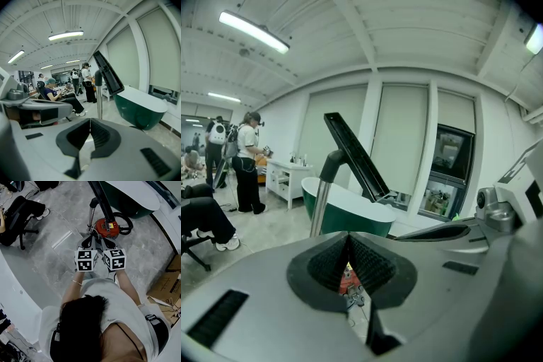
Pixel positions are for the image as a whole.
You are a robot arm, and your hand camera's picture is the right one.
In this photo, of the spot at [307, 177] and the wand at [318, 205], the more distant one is the spot at [307, 177].
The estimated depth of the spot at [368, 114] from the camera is 1.54 meters.
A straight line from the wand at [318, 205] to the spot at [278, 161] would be 2.03 meters long.
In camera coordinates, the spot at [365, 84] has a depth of 1.64 meters.
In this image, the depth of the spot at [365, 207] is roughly 1.44 meters.
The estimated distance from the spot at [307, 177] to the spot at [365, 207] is 1.22 meters.
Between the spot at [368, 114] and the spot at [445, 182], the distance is 1.61 meters.
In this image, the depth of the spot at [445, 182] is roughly 1.47 meters.
